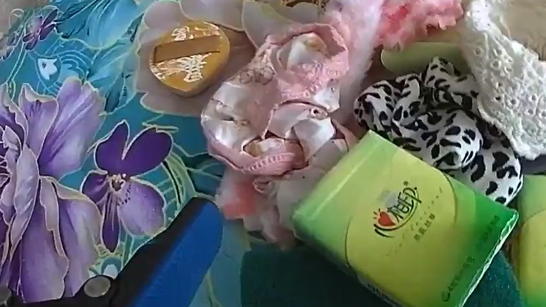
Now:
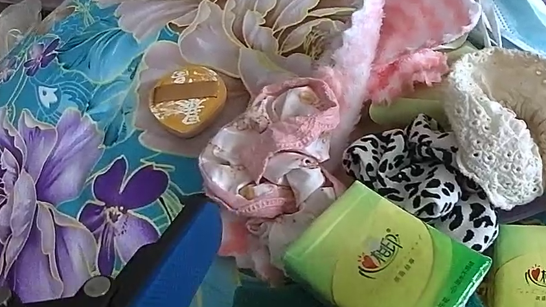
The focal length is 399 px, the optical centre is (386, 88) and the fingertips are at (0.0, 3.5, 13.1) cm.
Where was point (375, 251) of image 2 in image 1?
[392, 207]
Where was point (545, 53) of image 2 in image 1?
out of view
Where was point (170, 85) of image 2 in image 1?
[171, 43]
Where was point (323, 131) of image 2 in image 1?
[332, 79]
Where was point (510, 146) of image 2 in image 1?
[534, 88]
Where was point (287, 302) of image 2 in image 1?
[299, 266]
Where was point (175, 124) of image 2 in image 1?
[177, 82]
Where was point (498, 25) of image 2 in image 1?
out of view
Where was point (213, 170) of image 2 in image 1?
[216, 127]
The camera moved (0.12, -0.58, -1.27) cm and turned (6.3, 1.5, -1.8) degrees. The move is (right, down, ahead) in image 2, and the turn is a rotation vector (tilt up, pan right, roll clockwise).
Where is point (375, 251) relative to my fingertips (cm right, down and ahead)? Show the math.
Same point in image 1: (392, 207)
Lens distortion: small
Corrected for the turn = (392, 207) rotated by (-6.3, -1.5, 1.8) degrees = (377, 257)
Disparity in y = 257 - 251 = 6 px, too small to triangulate
Estimated depth ≈ 13.4 cm
Right of the camera ≈ -0.4 cm
Down from the camera ≈ 5.8 cm
Offset = (right, down, depth) - fingertips = (-0.4, 5.8, 13.4) - (0.0, 3.5, 13.1) = (-0.4, 2.3, 0.3) cm
Between the fingers? no
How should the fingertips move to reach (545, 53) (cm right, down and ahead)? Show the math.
Same point in image 1: out of view, so can't triangulate
Estimated depth ≈ 24.9 cm
Right of the camera ≈ 10.5 cm
Down from the camera ≈ -2.3 cm
Offset = (right, down, depth) - fingertips = (10.5, -2.3, 24.9) - (0.0, 3.5, 13.1) = (10.5, -5.8, 11.8) cm
Between the fingers? no
